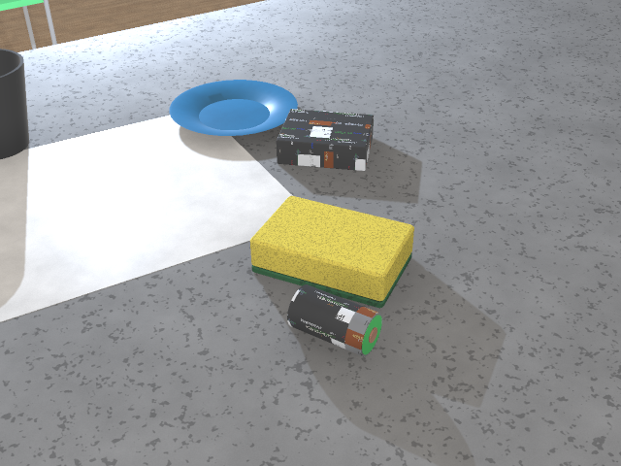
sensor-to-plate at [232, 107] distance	33.6 inches
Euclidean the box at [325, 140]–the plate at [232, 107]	6.4 inches
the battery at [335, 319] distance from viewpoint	20.6 inches
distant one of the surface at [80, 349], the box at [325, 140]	the box at [325, 140]
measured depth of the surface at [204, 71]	37.4 inches
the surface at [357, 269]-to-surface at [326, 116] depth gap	8.7 inches
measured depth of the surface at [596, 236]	25.6 inches
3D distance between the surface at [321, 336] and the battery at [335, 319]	0.7 inches
